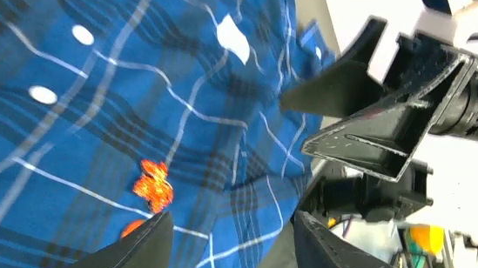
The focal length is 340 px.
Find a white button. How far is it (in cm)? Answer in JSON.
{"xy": [43, 95], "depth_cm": 21.8}
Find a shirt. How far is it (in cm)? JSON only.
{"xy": [88, 71], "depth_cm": 25.6}
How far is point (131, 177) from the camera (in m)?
0.288
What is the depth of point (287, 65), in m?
0.491
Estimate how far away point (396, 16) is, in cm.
61.7
